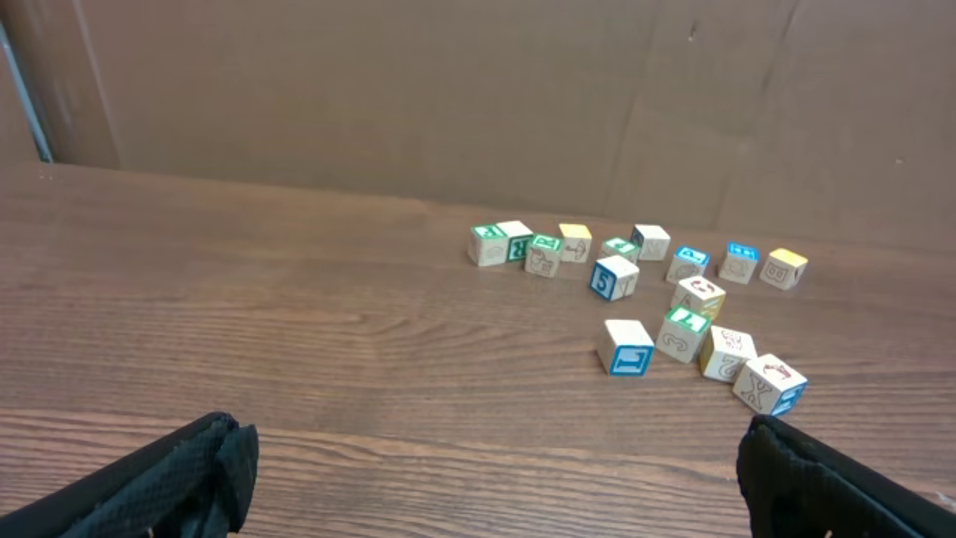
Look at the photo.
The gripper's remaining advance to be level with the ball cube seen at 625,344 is 22.3cm.
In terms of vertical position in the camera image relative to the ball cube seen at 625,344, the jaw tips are further down.
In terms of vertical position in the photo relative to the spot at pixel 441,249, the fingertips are further down.
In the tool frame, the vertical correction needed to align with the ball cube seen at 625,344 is 13.2cm down.
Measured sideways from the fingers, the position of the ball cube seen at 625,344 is 10.7cm to the right.
